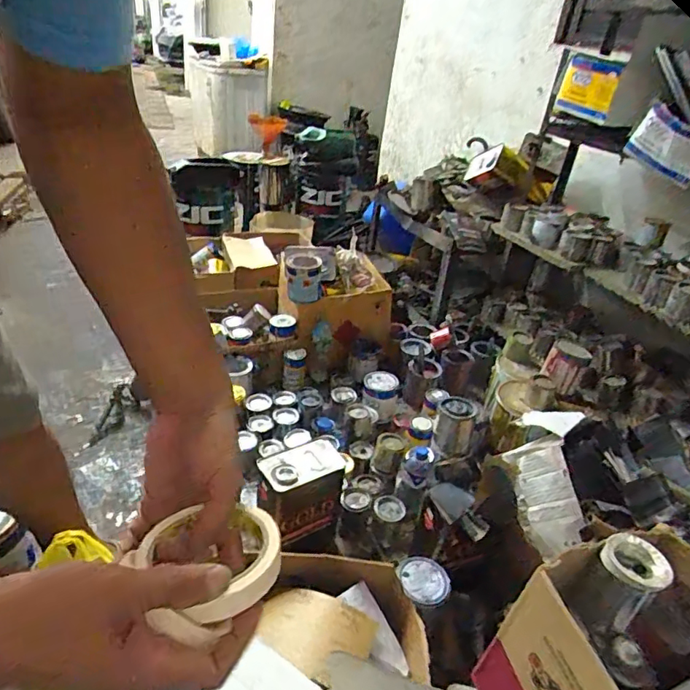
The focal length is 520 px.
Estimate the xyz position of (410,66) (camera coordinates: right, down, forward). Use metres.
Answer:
(0.313, -1.329, 2.497)

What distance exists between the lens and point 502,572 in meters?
1.055

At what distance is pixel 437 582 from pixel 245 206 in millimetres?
2023

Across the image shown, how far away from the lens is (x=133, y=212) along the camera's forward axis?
41.6cm

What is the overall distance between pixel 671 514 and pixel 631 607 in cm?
42.8

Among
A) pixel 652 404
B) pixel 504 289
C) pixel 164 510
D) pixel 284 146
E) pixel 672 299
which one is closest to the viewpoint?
pixel 164 510

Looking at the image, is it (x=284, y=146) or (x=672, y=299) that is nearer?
(x=672, y=299)

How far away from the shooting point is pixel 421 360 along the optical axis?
160.0 centimetres

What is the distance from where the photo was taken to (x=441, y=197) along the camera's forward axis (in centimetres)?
192.1

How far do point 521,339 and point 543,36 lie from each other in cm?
108.8

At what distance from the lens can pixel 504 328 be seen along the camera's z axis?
1.723m

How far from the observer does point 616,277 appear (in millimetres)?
1342

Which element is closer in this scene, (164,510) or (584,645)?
(164,510)

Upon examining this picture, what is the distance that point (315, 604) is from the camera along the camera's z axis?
0.912 metres

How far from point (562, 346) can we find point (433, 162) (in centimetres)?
127.8

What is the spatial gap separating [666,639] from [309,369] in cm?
114.4

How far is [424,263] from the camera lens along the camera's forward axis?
2.173 m

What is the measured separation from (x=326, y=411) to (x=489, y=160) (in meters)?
0.969

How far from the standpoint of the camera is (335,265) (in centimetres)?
169.3

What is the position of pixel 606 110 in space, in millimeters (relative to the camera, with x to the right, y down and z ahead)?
(637, -570, 1266)

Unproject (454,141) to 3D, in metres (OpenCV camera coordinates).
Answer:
(0.469, -0.875, 2.242)

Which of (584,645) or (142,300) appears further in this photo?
(584,645)

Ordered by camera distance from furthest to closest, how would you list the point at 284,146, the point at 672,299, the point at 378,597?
1. the point at 284,146
2. the point at 672,299
3. the point at 378,597
